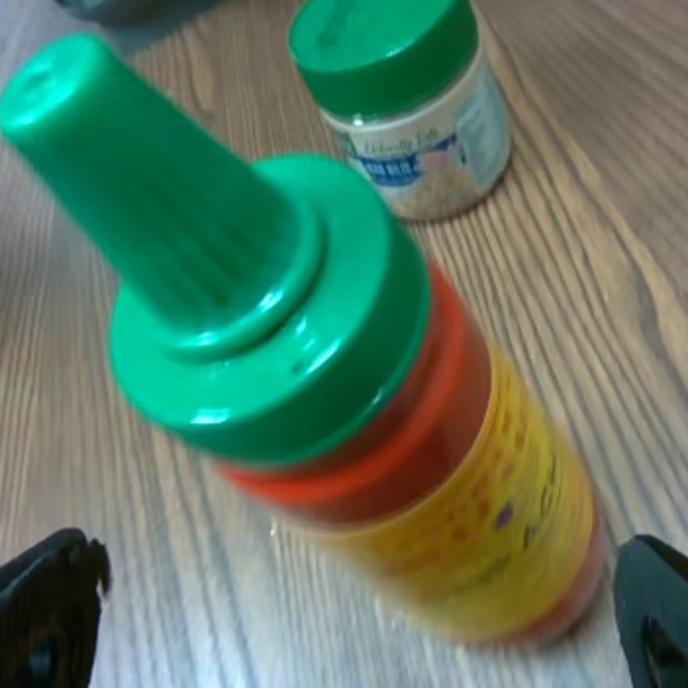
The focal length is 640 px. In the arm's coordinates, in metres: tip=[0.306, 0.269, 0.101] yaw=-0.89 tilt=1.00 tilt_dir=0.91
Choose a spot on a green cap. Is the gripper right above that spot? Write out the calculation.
Green cap: pixel (271, 314)
Where the gripper would land: (398, 580)
Error right in the picture ≈ 0.002 m
Error up in the picture ≈ 0.020 m
Picture right, in the arm's axes = (cos(yaw), sin(yaw)) = (cos(-0.89), sin(-0.89)) = (0.629, -0.777)
Picture up, in the arm's axes = (-sin(yaw), cos(yaw)) = (0.777, 0.629)
Move = error right · picture right + error up · picture up = 0.002 · (0.629, -0.777) + 0.020 · (0.777, 0.629) = (0.017, 0.011) m
Goal = tip + move = (0.306, 0.269) + (0.017, 0.011) = (0.323, 0.280) m
Distance to move = √(0.017² + 0.011²) = 0.02025 m
Lined up (within 0.02 m)? 0.02025 ≥ 0.02, so no
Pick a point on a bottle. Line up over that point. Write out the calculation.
Bottle: pixel (302, 353)
Where the gripper would land: (398, 580)
Error right in the picture ≈ 0.005 m (measured in the arm's xy plane; from this camera angle, the point appears left of the landing spot)
Error up in the picture ≈ 0.015 m
Picture right, in the arm's axes = (cos(yaw), sin(yaw)) = (cos(-0.89), sin(-0.89)) = (0.629, -0.777)
Picture up, in the arm's axes = (-sin(yaw), cos(yaw)) = (0.777, 0.629)
Move = error right · picture right + error up · picture up = 0.005 · (0.629, -0.777) + 0.015 · (0.777, 0.629) = (0.015, 0.006) m
Goal = tip + move = (0.306, 0.269) + (0.015, 0.006) = (0.321, 0.275) m
Distance to move = √(0.015² + 0.006²) = 0.016 m
Lined up already (within 0.02 m)? 0.016 < 0.02, so yes
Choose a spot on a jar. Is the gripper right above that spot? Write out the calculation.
Jar: pixel (389, 57)
Where the gripper would land: (398, 580)
Error right in the picture ≈ -0.007 m
Error up in the picture ≈ 0.163 m
Picture right, in the arm's axes = (cos(yaw), sin(yaw)) = (cos(-0.89), sin(-0.89)) = (0.629, -0.777)
Picture up, in the arm's axes = (-sin(yaw), cos(yaw)) = (0.777, 0.629)
Move = error right · picture right + error up · picture up = -0.007 · (0.629, -0.777) + 0.163 · (0.777, 0.629) = (0.122, 0.108) m
Goal = tip + move = (0.306, 0.269) + (0.122, 0.108) = (0.428, 0.377) m
Distance to move = √(0.122² + 0.108²) = 0.163 m
Lined up (within 0.02 m)? 0.163 ≥ 0.02, so no
